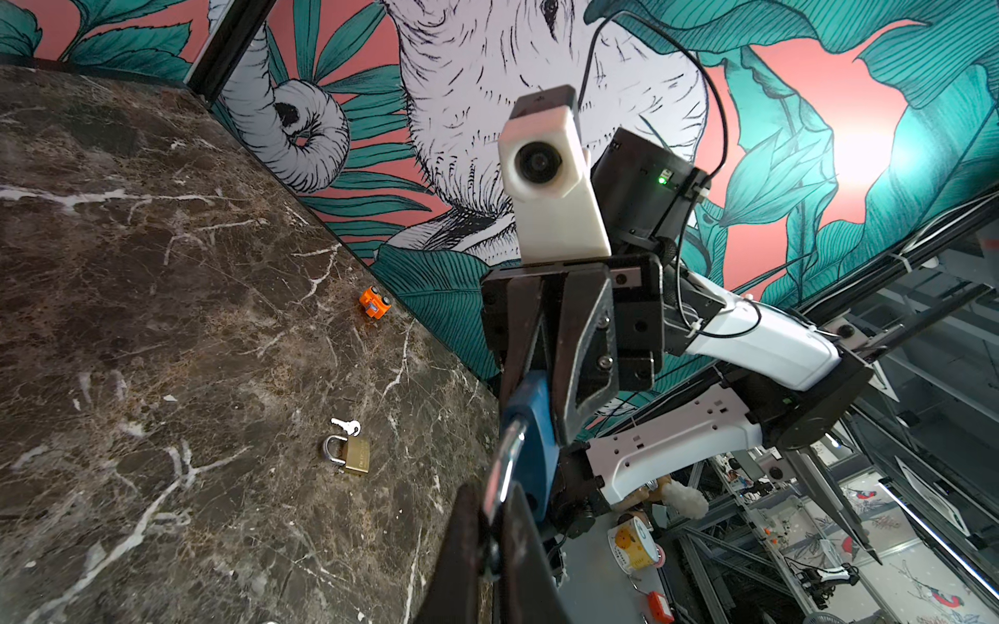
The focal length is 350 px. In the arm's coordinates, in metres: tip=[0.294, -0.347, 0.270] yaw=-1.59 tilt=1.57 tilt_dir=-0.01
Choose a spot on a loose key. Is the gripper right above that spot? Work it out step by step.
Loose key: at (346, 427)
Where the gripper would land: below the picture
Error right in the picture: about 0.033 m
Error up in the picture: about 0.229 m
Picture right, in the arm's axes = (cos(yaw), sin(yaw)) = (cos(-1.59), sin(-1.59)) = (-0.019, -1.000)
Picture up, in the arm's axes = (-sin(yaw), cos(yaw)) = (1.000, -0.019)
Move = error right * picture right + error up * picture up = 0.033 * (-0.019, -1.000) + 0.229 * (1.000, -0.019) = (0.228, -0.037) m
New position = tip + move = (0.294, -0.347) + (0.228, -0.037) = (0.522, -0.384) m
Length of the move = sqrt(0.228^2 + (-0.037)^2) = 0.231 m
Lined up (within 0.02 m)? 0.231 >= 0.02, so no
